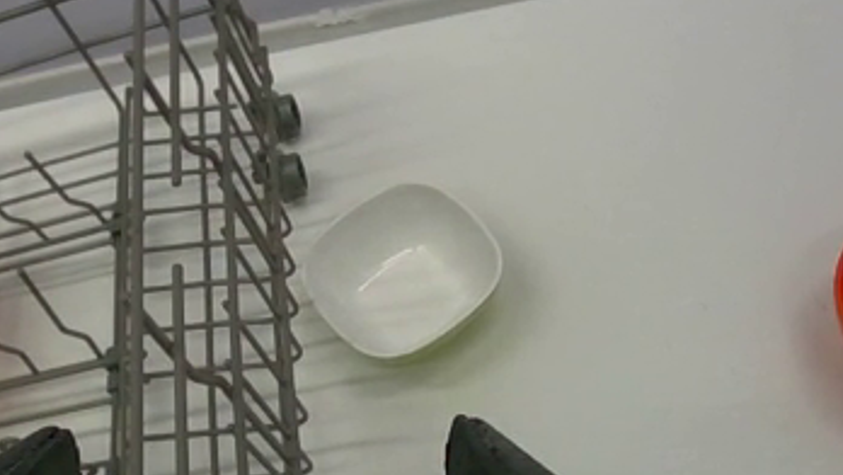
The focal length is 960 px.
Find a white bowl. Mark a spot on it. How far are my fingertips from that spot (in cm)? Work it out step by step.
Where the fingertips would meet: at (261, 445), depth ≈ 14.9 cm
White bowl: at (403, 270), depth ≈ 57.0 cm
Forward = object depth - fingertip depth = 57.0 - 14.9 = 42.1 cm
Right of the fingertips ≈ 6.9 cm
Down from the fingertips ≈ -5.0 cm
Total distance = sqrt(forward^2 + right^2 + down^2) = sqrt(42.1^2 + 6.9^2 + (-5.0)^2) = 43.0 cm
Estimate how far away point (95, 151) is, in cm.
67.4
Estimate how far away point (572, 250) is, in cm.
55.4
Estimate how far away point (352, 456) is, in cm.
53.3
